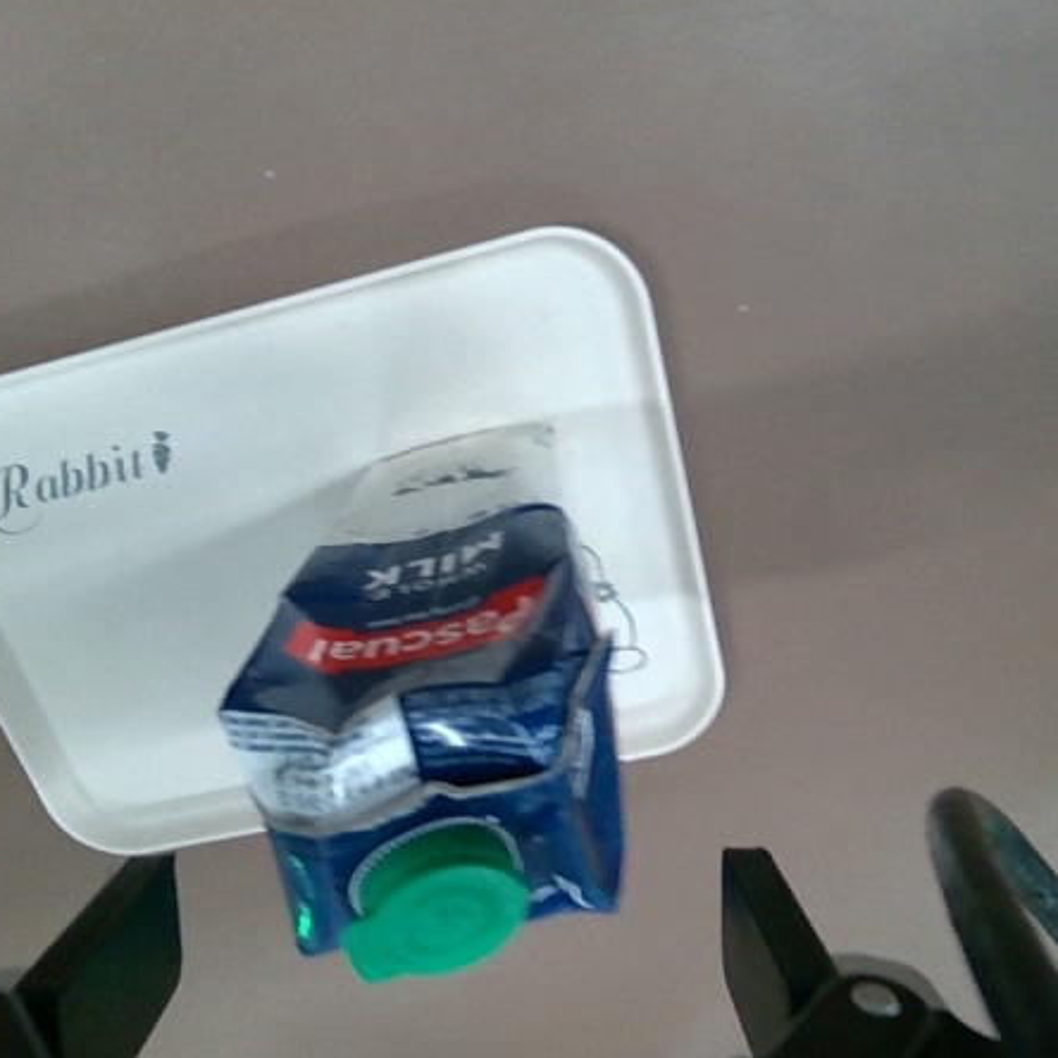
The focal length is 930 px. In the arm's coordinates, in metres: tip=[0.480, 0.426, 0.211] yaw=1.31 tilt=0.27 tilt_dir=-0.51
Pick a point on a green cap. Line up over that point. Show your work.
Green cap: at (430, 913)
Going straight down, the gripper lands at: (450, 866)
Error right in the picture ≈ -0.003 m
Error up in the picture ≈ -0.007 m
Picture right, in the arm's axes = (cos(yaw), sin(yaw)) = (cos(1.31), sin(1.31)) = (0.258, 0.966)
Picture up, in the arm's axes = (-sin(yaw), cos(yaw)) = (-0.966, 0.258)
Move = error right * picture right + error up * picture up = -0.003 * (0.258, 0.966) + (-0.007) * (-0.966, 0.258) = (0.006, -0.005) m
Goal = tip + move = (0.480, 0.426) + (0.006, -0.005) = (0.486, 0.421) m
Length of the move = sqrt(0.006^2 + (-0.005)^2) = 0.008 m
Already lined up (within 0.02 m)? 0.008 < 0.02, so yes
